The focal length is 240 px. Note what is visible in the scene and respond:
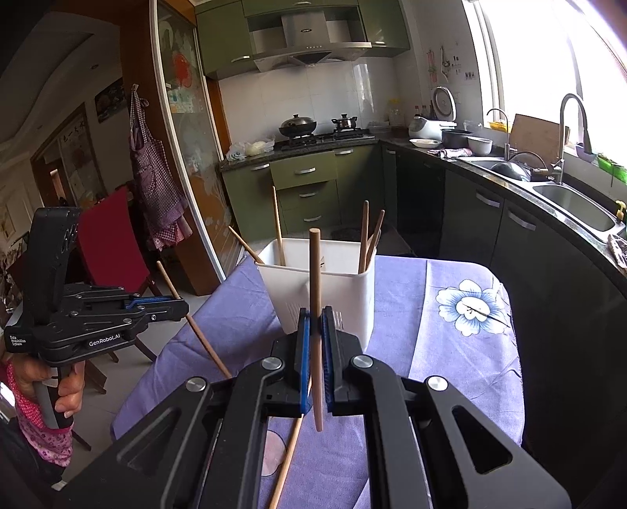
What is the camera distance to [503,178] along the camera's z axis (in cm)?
64.7

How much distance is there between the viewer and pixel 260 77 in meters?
1.738

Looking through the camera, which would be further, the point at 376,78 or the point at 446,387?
the point at 376,78

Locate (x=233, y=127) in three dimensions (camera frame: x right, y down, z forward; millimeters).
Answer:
(-739, -1250, 1974)

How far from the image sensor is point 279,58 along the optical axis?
1401 mm

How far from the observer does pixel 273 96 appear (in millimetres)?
1853

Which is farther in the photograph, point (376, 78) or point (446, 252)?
point (376, 78)

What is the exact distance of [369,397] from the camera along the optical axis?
0.065m

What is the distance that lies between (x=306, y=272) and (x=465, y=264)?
38.5cm

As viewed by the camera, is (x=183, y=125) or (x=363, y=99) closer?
(x=183, y=125)

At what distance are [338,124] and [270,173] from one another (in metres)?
0.737

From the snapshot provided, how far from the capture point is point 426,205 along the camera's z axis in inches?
48.67

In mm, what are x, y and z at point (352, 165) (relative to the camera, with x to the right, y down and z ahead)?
(321, -715, 1749)

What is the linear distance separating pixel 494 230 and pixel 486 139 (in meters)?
0.653

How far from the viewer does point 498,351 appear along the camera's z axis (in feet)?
0.861

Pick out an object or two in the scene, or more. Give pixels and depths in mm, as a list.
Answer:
- red chair (118, 247): 990 mm

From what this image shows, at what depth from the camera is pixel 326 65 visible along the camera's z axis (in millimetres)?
1730

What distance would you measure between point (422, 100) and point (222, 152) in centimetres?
178.3
